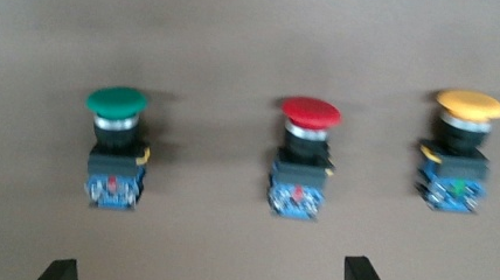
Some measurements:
The along-axis distance from the fingertips to the red-capped button at x=305, y=158 works out to 13.3 centimeters.
In the plane at right angles to the fingers, the tool must move to align with the red-capped button at x=305, y=158 by 5.4 centimeters to the right and 0.7 centimeters up.
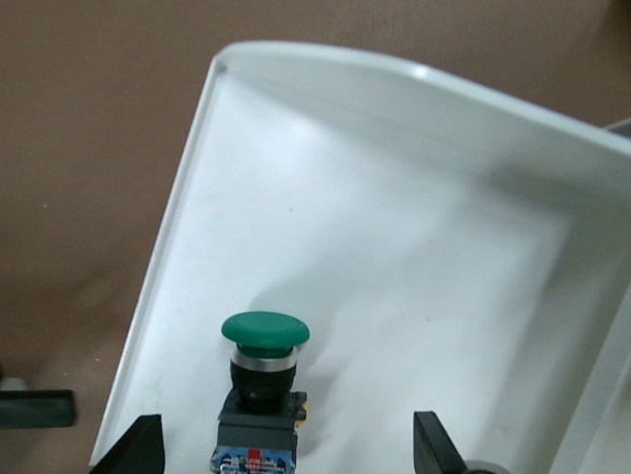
The along-axis distance from the fingertips to the button at x=264, y=380 works out to 2.0 centimeters.
In the plane at right angles to the fingers, the tool must move to align with the button at x=264, y=380 by 1.1 centimeters to the left and 0.8 centimeters up.
